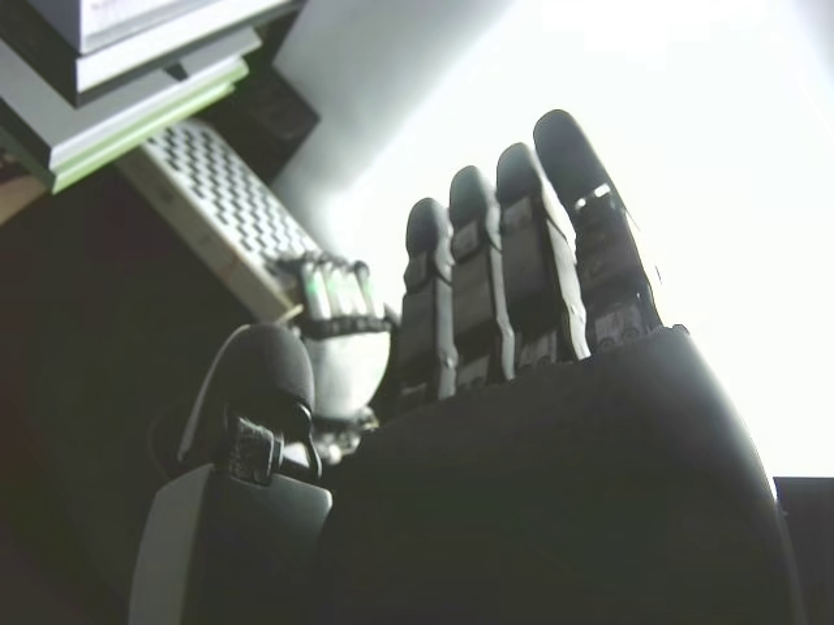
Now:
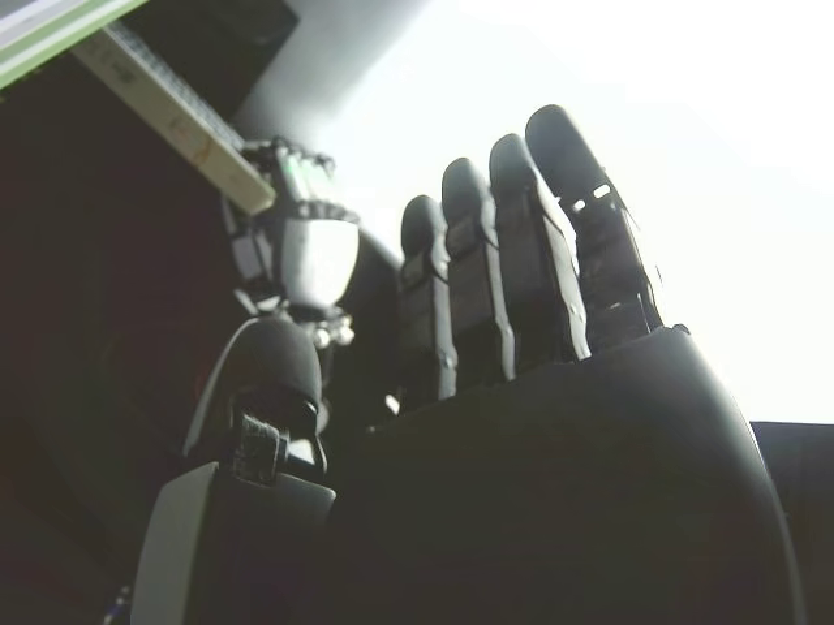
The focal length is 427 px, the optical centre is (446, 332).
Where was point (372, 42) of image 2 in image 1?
[381, 134]
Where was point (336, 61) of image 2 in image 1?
[351, 150]
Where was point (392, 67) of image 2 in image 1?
[399, 153]
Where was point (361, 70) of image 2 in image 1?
[372, 157]
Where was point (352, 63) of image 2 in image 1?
[364, 151]
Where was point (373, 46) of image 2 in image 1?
[382, 137]
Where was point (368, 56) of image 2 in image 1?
[378, 145]
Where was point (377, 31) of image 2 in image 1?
[385, 125]
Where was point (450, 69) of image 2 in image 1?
[449, 154]
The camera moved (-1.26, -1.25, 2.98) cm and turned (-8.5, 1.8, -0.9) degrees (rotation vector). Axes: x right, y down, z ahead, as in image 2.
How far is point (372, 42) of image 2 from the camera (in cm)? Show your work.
Same point in image 1: (381, 134)
Lens distortion: small
Corrected for the turn = (381, 134) rotated by (8.5, -1.8, 0.9) degrees = (365, 48)
Shift in x = 365 - 372 = -7 px, too small to triangulate
Estimated depth: about 45.8 cm
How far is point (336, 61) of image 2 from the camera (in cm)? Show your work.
Same point in image 1: (351, 150)
Lens distortion: small
Corrected for the turn = (351, 150) rotated by (8.5, -1.8, 0.9) degrees = (332, 66)
Shift in y = 66 - 61 = 5 px, too small to triangulate
Estimated depth: about 48.7 cm
